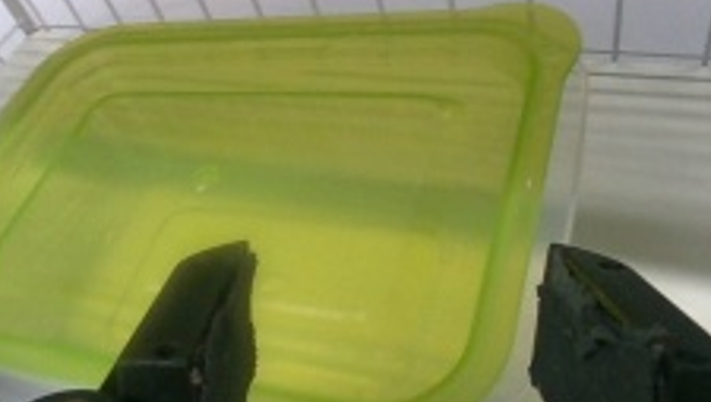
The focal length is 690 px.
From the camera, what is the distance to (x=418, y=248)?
17.9 cm

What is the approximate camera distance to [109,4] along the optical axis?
1.061 ft

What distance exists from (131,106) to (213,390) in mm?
165

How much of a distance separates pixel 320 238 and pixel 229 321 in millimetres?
103

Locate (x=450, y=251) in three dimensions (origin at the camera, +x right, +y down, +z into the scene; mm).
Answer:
(24, 13, 175)

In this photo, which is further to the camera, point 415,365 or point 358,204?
point 358,204

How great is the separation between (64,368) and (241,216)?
70mm

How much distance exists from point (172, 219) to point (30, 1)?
193 mm

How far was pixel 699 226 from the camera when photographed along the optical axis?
175 millimetres

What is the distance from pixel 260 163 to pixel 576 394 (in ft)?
0.444

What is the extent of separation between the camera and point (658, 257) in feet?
0.562

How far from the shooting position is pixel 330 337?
0.170m

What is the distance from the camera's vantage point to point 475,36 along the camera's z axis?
19.7cm

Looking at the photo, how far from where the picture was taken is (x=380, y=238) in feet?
0.604

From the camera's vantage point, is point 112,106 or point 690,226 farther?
point 112,106

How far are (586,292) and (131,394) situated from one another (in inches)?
2.27

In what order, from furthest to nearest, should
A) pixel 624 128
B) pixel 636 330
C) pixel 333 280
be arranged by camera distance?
pixel 624 128
pixel 333 280
pixel 636 330

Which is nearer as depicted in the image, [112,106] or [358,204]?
[358,204]

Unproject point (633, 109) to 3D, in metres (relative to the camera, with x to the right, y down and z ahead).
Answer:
(0.080, -0.026, 0.206)

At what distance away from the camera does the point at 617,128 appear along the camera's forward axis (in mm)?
202

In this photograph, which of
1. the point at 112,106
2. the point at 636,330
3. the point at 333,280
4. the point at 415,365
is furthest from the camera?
the point at 112,106

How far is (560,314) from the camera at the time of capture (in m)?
0.096

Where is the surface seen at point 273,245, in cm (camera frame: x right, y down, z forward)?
(-2.3, 1.3, 19.2)
